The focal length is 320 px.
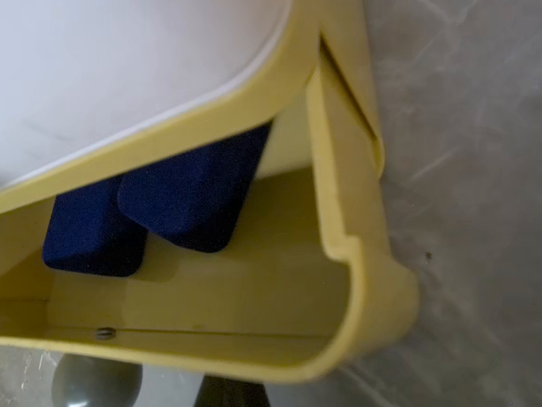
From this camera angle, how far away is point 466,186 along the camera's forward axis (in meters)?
0.105

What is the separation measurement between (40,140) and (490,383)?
122mm

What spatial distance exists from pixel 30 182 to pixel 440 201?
118mm

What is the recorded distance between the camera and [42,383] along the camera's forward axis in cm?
18.1

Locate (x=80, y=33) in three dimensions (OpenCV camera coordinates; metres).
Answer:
(-0.025, -0.021, 0.038)

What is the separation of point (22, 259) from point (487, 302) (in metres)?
0.208

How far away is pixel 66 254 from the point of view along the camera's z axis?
135mm

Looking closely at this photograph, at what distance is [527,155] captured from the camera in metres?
0.100

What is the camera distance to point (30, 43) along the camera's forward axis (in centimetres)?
3.8

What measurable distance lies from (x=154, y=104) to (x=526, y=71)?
0.111 meters

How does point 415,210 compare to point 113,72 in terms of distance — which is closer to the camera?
point 113,72

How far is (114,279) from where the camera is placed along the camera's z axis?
0.504 ft

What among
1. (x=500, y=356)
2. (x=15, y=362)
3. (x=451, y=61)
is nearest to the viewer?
(x=500, y=356)

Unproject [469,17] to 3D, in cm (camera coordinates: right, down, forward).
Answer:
(6.6, -5.9, 11.5)

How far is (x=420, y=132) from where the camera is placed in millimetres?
114

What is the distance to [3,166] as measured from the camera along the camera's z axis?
67 millimetres

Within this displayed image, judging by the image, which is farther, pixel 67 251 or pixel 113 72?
pixel 67 251

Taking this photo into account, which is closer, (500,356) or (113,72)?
(113,72)

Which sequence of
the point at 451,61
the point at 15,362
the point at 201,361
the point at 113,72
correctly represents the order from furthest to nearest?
the point at 15,362 > the point at 451,61 > the point at 201,361 > the point at 113,72

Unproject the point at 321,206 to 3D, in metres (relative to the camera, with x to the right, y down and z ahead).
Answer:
(0.008, 0.000, 0.055)

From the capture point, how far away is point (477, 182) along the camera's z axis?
4.11 inches

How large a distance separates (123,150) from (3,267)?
0.501 ft
